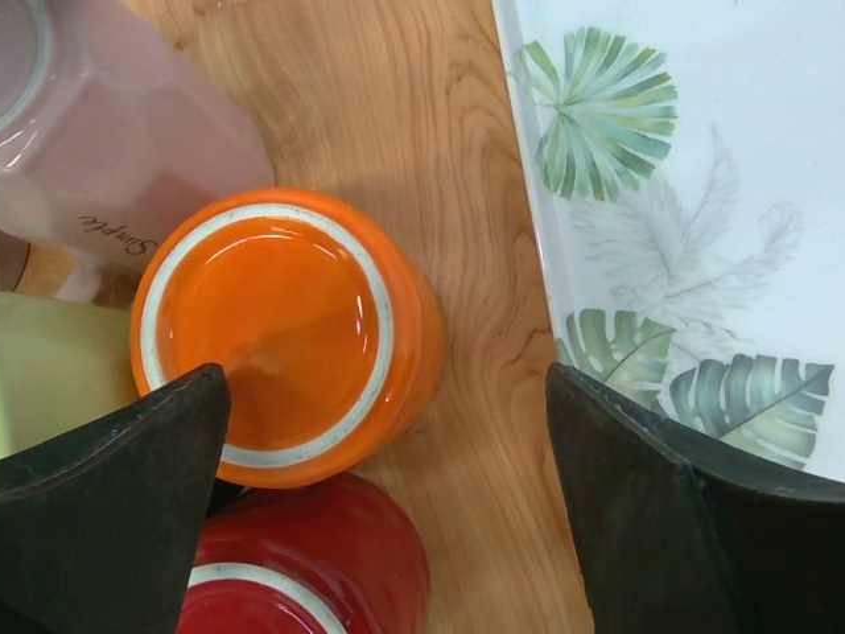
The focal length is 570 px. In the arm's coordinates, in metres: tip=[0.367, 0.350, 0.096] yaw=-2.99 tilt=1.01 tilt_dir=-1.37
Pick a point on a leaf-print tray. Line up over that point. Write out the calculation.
Leaf-print tray: pixel (734, 126)
Spot straight below the gripper: (366, 382)
Gap right in the image ~ 0.132 m
Gap up in the image ~ 0.097 m
Image right, in the arm's axes = (cos(yaw), sin(yaw)) = (cos(-2.99), sin(-2.99)) = (-0.989, -0.151)
Image up, in the arm's axes = (-sin(yaw), cos(yaw)) = (0.151, -0.989)
Move = gap right * image right + gap up * image up = 0.132 * (-0.989, -0.151) + 0.097 * (0.151, -0.989) = (-0.116, -0.116) m
Target = tip + move = (0.367, 0.350) + (-0.116, -0.116) = (0.251, 0.234) m
Length of the move = sqrt((-0.116)**2 + (-0.116)**2) = 0.164 m
Lined up before the move (within 0.02 m)? 0.164 >= 0.02, so no
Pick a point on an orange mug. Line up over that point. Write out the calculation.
Orange mug: pixel (284, 293)
Spot straight below the gripper: (366, 382)
Gap right in the image ~ -0.023 m
Gap up in the image ~ 0.024 m
Image right, in the arm's axes = (cos(yaw), sin(yaw)) = (cos(-2.99), sin(-2.99)) = (-0.989, -0.151)
Image up, in the arm's axes = (-sin(yaw), cos(yaw)) = (0.151, -0.989)
Move = gap right * image right + gap up * image up = -0.023 * (-0.989, -0.151) + 0.024 * (0.151, -0.989) = (0.026, -0.020) m
Target = tip + move = (0.367, 0.350) + (0.026, -0.020) = (0.393, 0.330) m
Length of the move = sqrt(0.026**2 + (-0.020)**2) = 0.033 m
Lined up before the move (within 0.02 m)? 0.033 >= 0.02, so no
